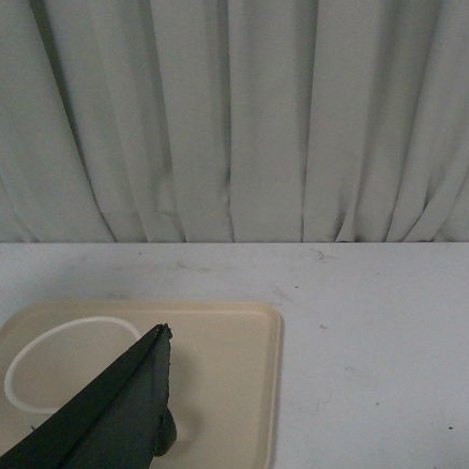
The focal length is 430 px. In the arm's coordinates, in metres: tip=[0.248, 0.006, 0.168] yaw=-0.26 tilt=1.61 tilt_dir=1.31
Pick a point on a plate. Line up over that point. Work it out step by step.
Plate: pixel (229, 376)
Where the gripper would land: below the image
Error right in the image ~ -0.077 m
Error up in the image ~ 0.227 m
Image right, in the arm's axes = (cos(yaw), sin(yaw)) = (cos(-0.26), sin(-0.26)) = (0.966, -0.257)
Image up, in the arm's axes = (-sin(yaw), cos(yaw)) = (0.257, 0.966)
Move = error right * image right + error up * image up = -0.077 * (0.966, -0.257) + 0.227 * (0.257, 0.966) = (-0.016, 0.239) m
Goal = tip + move = (0.248, 0.006) + (-0.016, 0.239) = (0.232, 0.245) m
Length of the move = sqrt((-0.016)**2 + 0.239**2) = 0.240 m
Lined up to begin with (within 0.02 m)? 0.240 >= 0.02, so no
